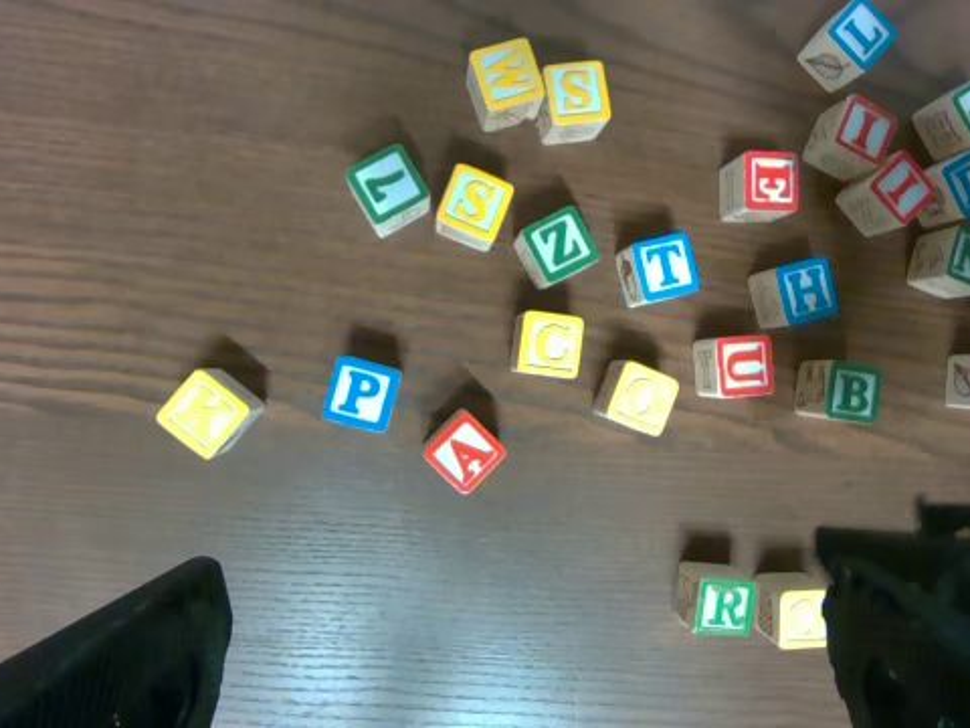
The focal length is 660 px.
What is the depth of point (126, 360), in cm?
32.0
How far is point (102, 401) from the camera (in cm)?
31.9
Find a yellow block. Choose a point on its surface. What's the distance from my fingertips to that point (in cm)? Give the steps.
Where the fingertips would meet: pixel (515, 597), depth ≈ 9.5 cm
Yellow block: pixel (546, 332), depth ≈ 31.9 cm
Ahead = object depth - fingertip depth = 31.9 - 9.5 = 22.4 cm
Right of the fingertips ≈ 1.3 cm
Down from the fingertips ≈ -4.9 cm
Total distance = √(ahead² + right² + down²) = √(22.4² + 1.3² + (-4.9)²) = 23.0 cm
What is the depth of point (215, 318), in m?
0.326
